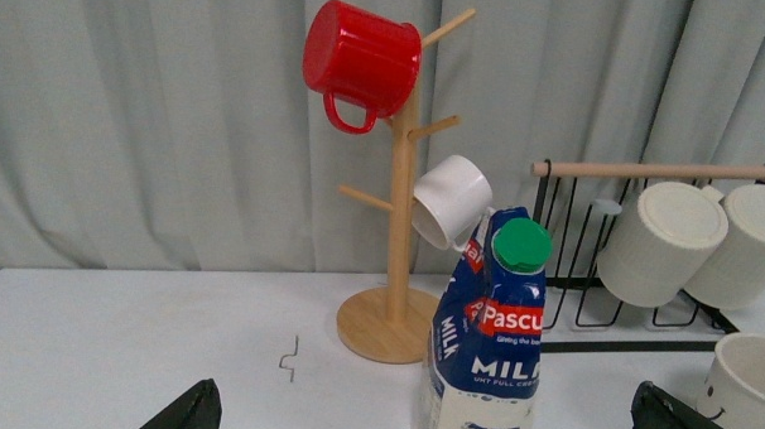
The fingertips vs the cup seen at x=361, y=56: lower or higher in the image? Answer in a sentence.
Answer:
In the image, the fingertips appear lower than the cup seen at x=361, y=56.
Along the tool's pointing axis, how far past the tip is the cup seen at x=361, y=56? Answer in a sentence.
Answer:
I'd say 31.0 cm.
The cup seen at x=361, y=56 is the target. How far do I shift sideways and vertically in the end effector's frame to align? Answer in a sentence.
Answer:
To center the cup seen at x=361, y=56 on the tool axis, the gripper moves 1.5 cm to the left and 2.8 cm up.
